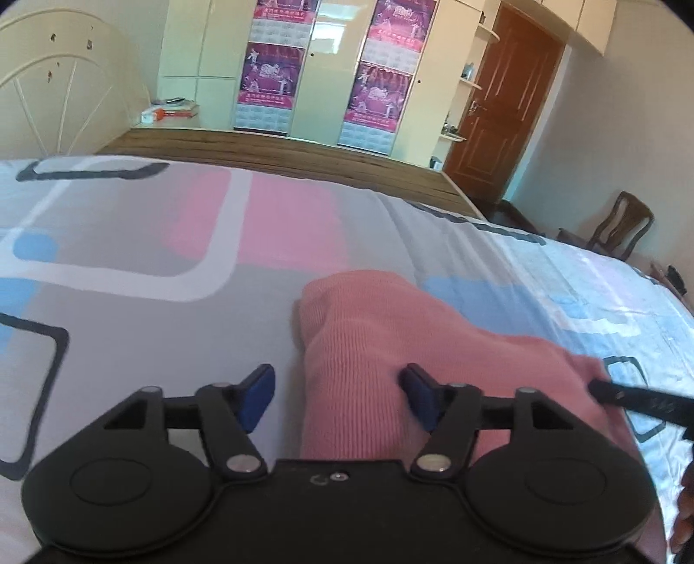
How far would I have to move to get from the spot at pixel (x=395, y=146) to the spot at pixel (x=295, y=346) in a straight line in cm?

235.1

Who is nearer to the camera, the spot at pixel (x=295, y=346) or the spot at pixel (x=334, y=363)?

spot at pixel (x=334, y=363)

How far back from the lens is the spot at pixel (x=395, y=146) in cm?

220.4

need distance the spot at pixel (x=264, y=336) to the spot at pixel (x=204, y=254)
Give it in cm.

9.8

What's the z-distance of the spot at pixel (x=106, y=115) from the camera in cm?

111.4

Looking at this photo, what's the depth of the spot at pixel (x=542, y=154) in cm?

258.9

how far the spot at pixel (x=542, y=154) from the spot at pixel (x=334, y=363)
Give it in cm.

351.4

